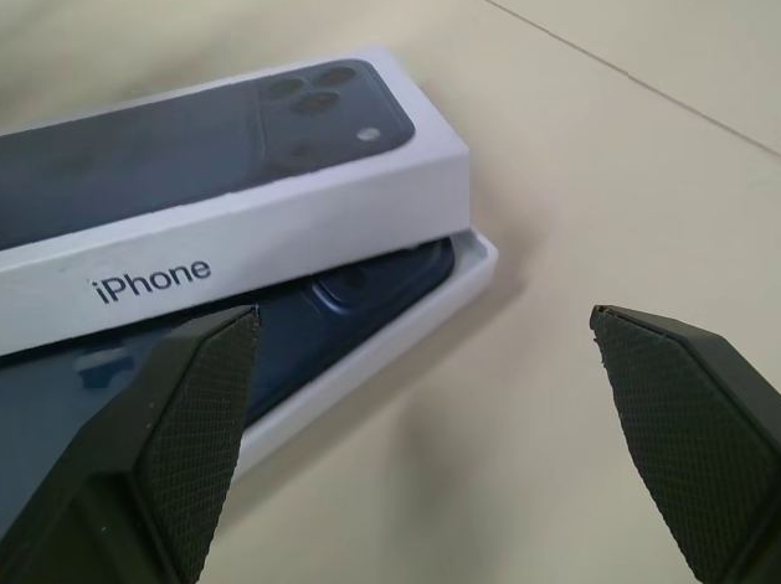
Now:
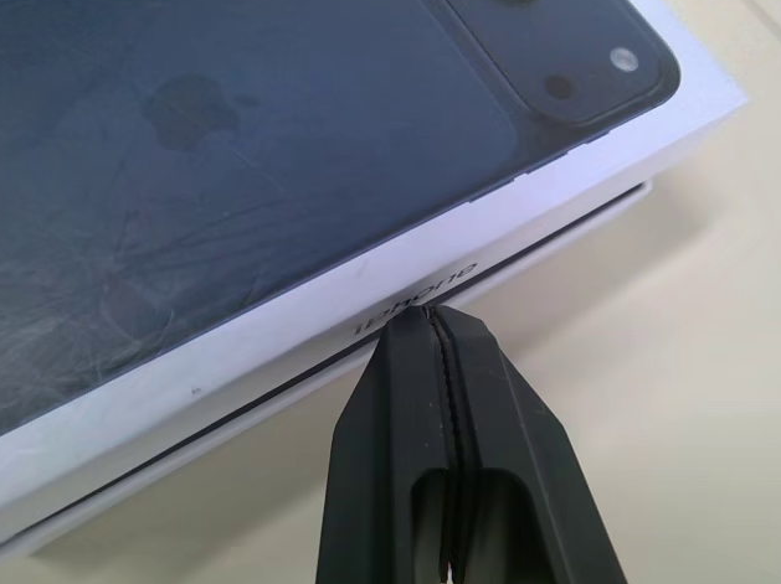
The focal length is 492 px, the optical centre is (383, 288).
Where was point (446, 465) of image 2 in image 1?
on the gripper
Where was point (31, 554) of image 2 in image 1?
out of view
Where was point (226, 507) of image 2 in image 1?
out of view
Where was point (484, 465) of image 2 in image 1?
on the gripper
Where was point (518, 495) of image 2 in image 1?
on the gripper
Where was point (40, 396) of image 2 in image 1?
out of view
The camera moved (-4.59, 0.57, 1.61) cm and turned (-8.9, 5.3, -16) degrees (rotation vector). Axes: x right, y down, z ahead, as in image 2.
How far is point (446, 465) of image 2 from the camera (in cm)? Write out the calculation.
Match in image 1: it moves with the camera, so can't triangulate
Estimated depth ≈ 5.8 cm
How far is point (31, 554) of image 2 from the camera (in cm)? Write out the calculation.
Match in image 1: out of view, so can't triangulate
Estimated depth ≈ 9.9 cm
